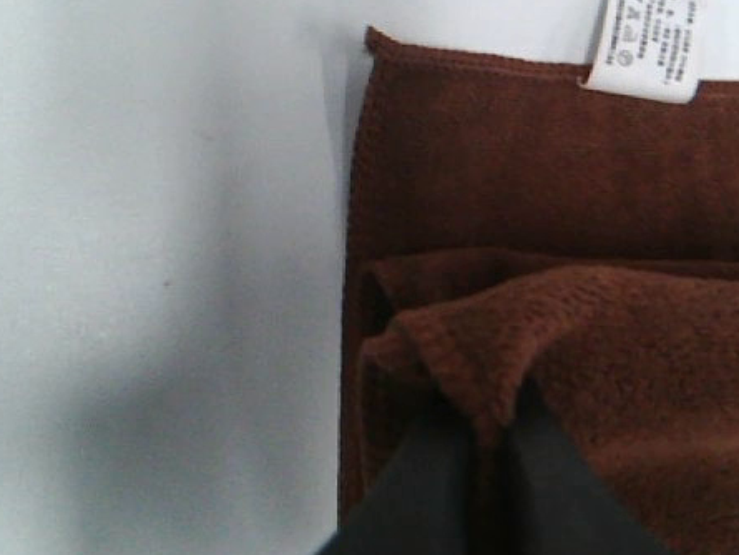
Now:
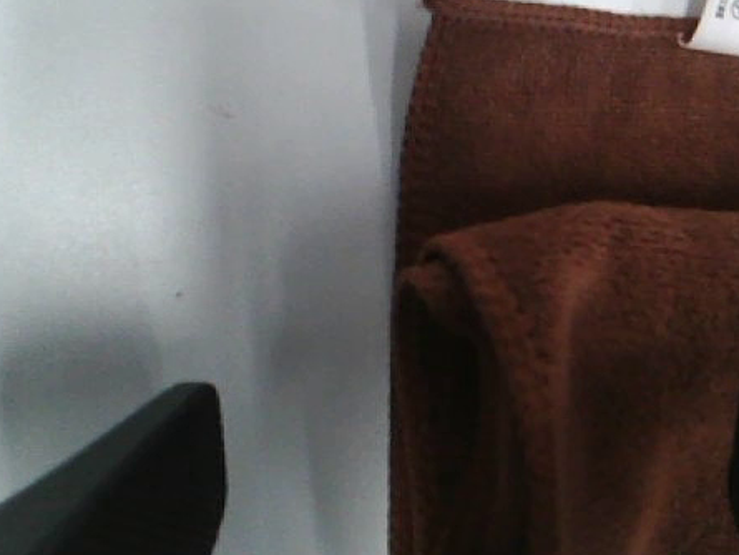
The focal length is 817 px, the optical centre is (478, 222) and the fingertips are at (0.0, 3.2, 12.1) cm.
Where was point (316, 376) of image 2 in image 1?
[276, 353]
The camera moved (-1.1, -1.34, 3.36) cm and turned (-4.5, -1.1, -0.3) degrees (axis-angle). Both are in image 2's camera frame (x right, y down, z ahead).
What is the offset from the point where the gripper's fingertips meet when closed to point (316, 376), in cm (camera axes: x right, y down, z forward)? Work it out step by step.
Match in image 1: (276, 353)
Lens distortion: small
With the camera's turn undone = (276, 353) rotated by (4.5, 1.1, 0.3) degrees = (294, 286)
Disparity in y = 286 - 376 = -90 px
Pixels from centre = 286 - 222 = 64 px
Depth = (focal length × move down - pixels from centre × move ahead) / disparity = (817 × (-1.34) - 64 × 3.36) / (-90) = (-1094.78 - 215.04) / (-90) = -1309.82 / (-90) = 14.6 cm
Right of the camera = (x - centre x) × depth / focal length = (316 - 478) × 14.6 / 817 = -2.9 cm
Down from the camera = (y - centre y) × depth / focal length = (376 - 222) × 14.6 / 817 = 2.8 cm
From the fingertips = (right, down, depth) - fingertips = (-2.9, 2.8, 14.6) - (0.0, 3.2, 12.1) = (-2.9, -0.4, 2.5) cm
Would the fingertips close on that exact spot? no
